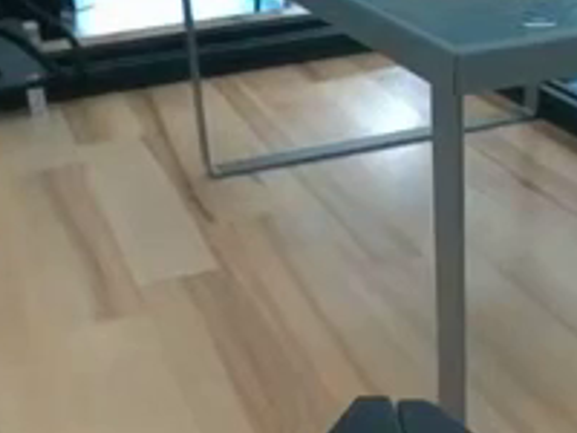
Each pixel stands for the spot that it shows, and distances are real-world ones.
- What is the direct line distance between the point at x=330, y=108 and the point at x=93, y=157? A rough figure will do. Use a full sentence.
- distance from the point at x=330, y=108 to the point at x=93, y=157 is roughly 7in
- what is distance of the point at x=327, y=318 to the camera
A rough figure will do. Use a full sentence.
- Measured from the camera, the point at x=327, y=318 is 16in away.
- Which of the point at x=558, y=191 and the point at x=448, y=50 is at the front, depth-wise? Use a full sentence.
- The nearer to the camera, of the point at x=558, y=191 and the point at x=448, y=50, is the point at x=448, y=50.
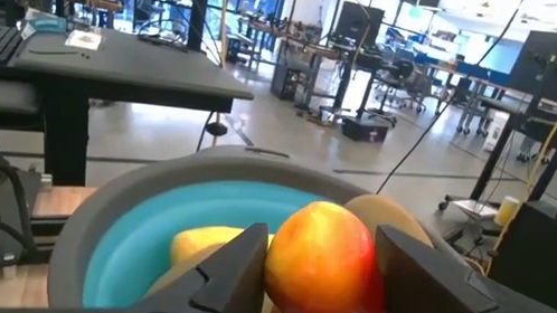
- What is the direct line distance between the point at x=491, y=181 and the point at x=299, y=76? A rough figure will do. Use a full sentence.
- distance from the point at x=491, y=181 to the point at x=299, y=76 is roughly 107in
- what is distance of the point at x=32, y=53 to the camera
A rough figure will do. Use a full sentence.
- Measured from the camera, the point at x=32, y=53 is 28in away.
- Which of the point at x=491, y=181 and the point at x=294, y=39 is at the front, depth-wise? Use a full sentence.
- The nearer to the camera, of the point at x=491, y=181 and the point at x=294, y=39, is the point at x=491, y=181.
